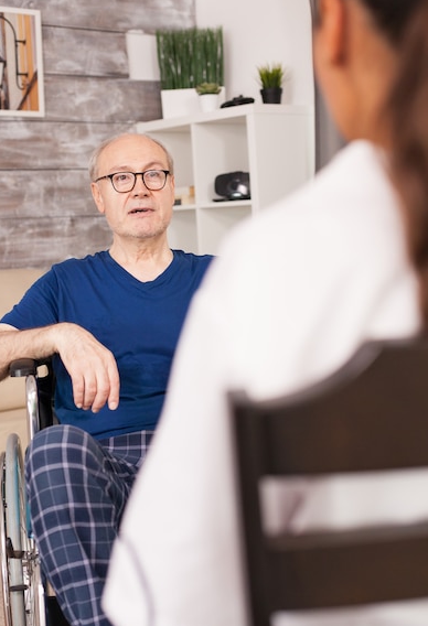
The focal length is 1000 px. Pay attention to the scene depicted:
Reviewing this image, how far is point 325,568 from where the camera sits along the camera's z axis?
705 mm

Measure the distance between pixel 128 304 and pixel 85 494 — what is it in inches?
23.1

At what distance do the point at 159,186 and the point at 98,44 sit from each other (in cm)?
199

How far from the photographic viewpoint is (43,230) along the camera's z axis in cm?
407

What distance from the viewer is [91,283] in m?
2.24

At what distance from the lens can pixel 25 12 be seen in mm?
3973

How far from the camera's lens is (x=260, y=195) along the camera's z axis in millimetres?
3781

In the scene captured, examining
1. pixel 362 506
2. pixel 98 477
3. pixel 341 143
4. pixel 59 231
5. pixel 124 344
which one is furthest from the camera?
pixel 59 231

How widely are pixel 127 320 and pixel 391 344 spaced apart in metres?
1.55

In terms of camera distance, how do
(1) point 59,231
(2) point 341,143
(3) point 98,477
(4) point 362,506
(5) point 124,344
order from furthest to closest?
1. (1) point 59,231
2. (2) point 341,143
3. (5) point 124,344
4. (3) point 98,477
5. (4) point 362,506

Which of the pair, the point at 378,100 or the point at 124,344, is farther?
the point at 124,344

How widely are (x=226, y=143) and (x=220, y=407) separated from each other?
11.5 feet

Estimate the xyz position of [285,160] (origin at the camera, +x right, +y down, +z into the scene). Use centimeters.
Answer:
(27, -59, 384)

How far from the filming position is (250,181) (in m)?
3.78

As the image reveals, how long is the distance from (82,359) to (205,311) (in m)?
1.07

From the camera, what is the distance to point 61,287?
7.33 ft

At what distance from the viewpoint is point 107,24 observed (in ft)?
13.9

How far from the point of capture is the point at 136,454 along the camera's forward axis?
2053mm

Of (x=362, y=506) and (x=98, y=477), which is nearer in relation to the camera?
(x=362, y=506)

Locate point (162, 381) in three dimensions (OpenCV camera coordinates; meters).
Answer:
(-0.11, 0.15, 2.17)

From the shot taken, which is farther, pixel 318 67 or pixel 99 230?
pixel 99 230

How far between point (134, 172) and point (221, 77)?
6.22 ft

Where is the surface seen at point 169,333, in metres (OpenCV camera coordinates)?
(-0.10, 0.05, 2.20)
